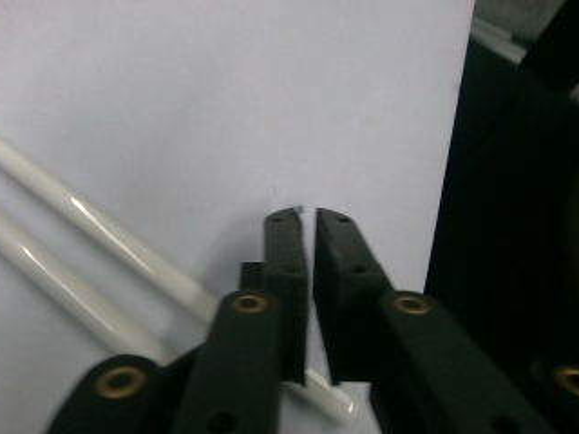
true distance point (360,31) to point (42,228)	5.4 in
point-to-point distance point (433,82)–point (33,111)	5.7 in
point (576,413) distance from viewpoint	2.1 in
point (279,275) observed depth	2.9 in
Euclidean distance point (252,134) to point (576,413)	4.3 in
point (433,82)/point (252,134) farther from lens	point (433,82)
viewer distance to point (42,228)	4.2 in
